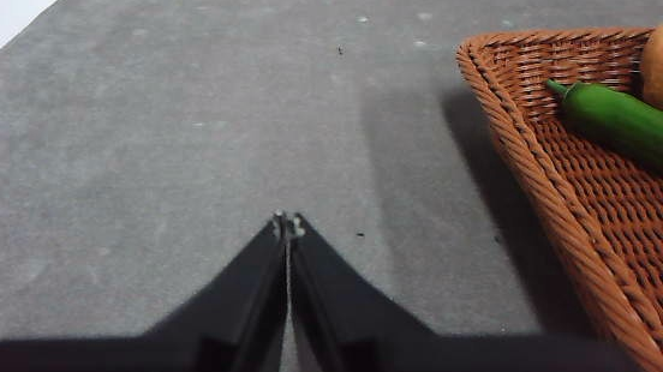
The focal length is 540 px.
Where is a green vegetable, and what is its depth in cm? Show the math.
Location: (615, 123)
Edge pixels: (597, 143), (623, 92)
Apparent span = sqrt((623 - 597)^2 + (143 - 92)^2) = 57 px
Actual span ≈ 3.4 cm
Depth = focal length * actual span / apparent span = 540 * 3.4 / 57 = 32.2 cm
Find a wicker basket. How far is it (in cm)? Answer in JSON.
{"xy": [531, 135], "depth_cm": 26.8}
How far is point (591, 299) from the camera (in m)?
0.195
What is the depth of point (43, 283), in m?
0.281
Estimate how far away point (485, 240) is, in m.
0.292
